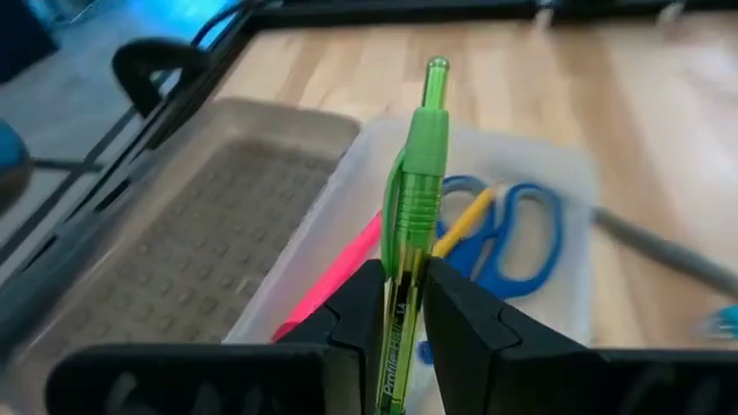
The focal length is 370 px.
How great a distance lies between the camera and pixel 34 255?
0.702 ft

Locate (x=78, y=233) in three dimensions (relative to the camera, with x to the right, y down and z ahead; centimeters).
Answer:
(-17.9, 1.3, 22.6)

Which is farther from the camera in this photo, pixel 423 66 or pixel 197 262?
pixel 423 66

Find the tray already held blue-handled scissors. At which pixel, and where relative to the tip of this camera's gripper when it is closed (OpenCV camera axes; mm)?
(514,236), offset (68, -5, 94)

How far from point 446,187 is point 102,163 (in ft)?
6.27

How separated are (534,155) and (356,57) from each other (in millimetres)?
212

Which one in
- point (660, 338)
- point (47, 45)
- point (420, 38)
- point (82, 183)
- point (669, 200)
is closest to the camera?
point (660, 338)

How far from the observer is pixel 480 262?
7.68 inches

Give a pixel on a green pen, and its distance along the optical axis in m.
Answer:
[418, 218], 0.093 m

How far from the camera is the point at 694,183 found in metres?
0.22

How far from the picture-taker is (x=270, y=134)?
0.29 meters

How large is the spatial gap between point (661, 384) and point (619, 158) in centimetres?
25.0

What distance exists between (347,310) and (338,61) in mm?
329

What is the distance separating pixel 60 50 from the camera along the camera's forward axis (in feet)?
8.18

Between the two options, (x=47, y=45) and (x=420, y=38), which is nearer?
(x=420, y=38)

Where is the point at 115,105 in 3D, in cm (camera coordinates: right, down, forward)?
(-135.3, -56.1, 195.8)

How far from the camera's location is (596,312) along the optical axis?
182mm

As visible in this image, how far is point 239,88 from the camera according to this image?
34.6cm

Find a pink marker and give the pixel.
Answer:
(343, 274)

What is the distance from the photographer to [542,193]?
0.21 meters
